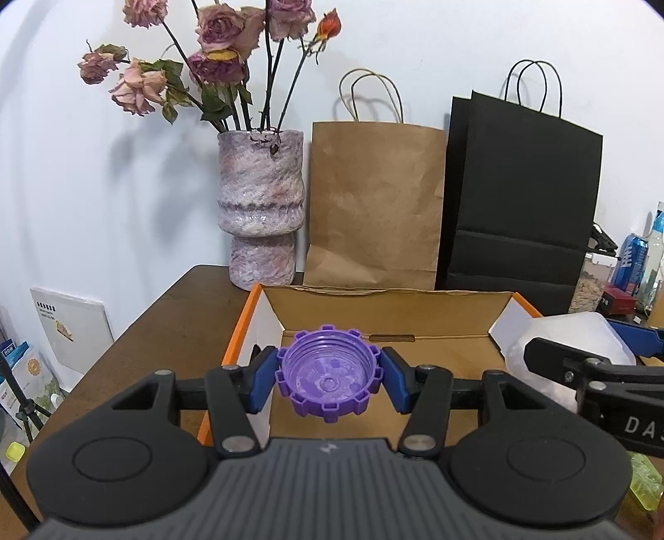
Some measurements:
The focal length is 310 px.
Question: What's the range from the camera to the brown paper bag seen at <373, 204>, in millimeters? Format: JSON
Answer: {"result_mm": 444}

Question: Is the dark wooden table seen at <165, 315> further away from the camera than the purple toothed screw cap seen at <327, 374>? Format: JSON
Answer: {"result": true}

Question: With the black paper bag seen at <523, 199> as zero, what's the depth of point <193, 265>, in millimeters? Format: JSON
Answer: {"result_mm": 219}

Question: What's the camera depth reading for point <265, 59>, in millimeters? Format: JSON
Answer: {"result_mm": 419}

